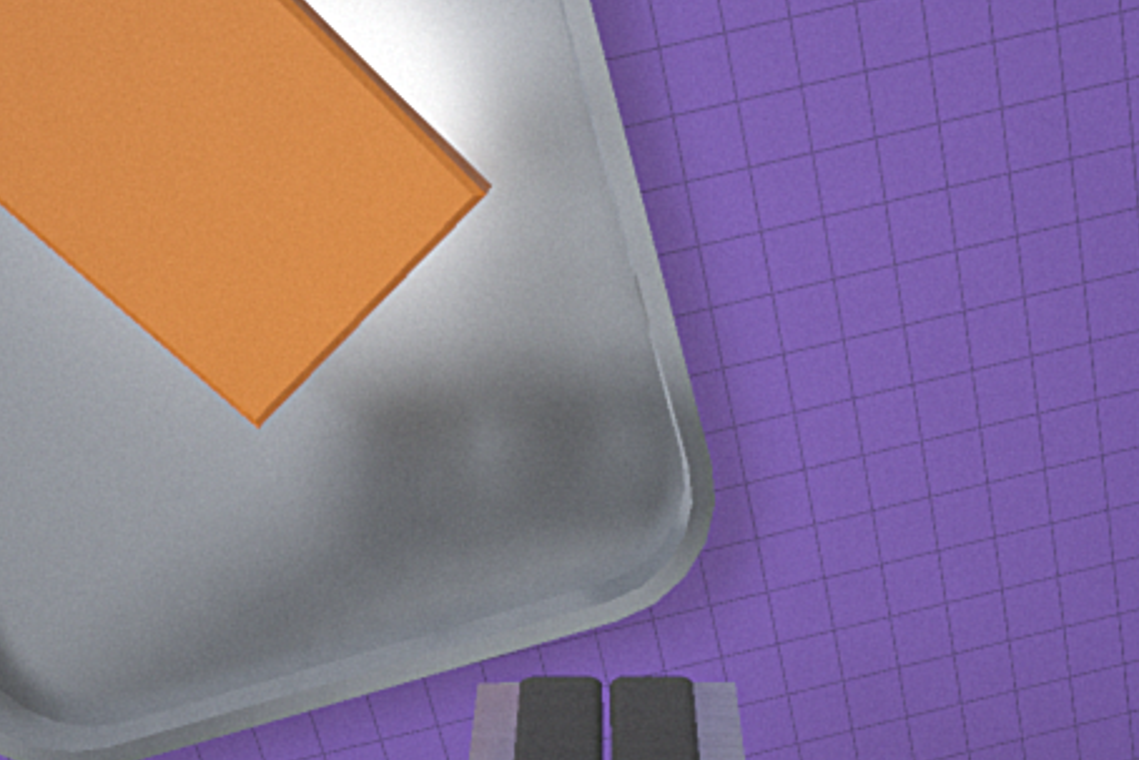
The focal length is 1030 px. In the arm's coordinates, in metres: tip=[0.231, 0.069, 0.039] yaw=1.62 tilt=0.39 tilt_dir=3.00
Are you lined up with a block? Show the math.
Block: at (194, 139)
Spot straight below the gripper: (578, 531)
Error right in the image ~ -0.052 m
Error up in the image ~ 0.069 m
Image right, in the arm's axes = (cos(yaw), sin(yaw)) = (cos(1.62), sin(1.62)) = (-0.049, 0.999)
Image up, in the arm's axes = (-sin(yaw), cos(yaw)) = (-0.999, -0.049)
Move = error right * image right + error up * image up = -0.052 * (-0.049, 0.999) + 0.069 * (-0.999, -0.049) = (-0.066, -0.055) m
New position = tip + move = (0.231, 0.069) + (-0.066, -0.055) = (0.165, 0.014) m
Length of the move = sqrt((-0.066)**2 + (-0.055)**2) = 0.086 m
Lined up (within 0.02 m)? 0.086 >= 0.02, so no
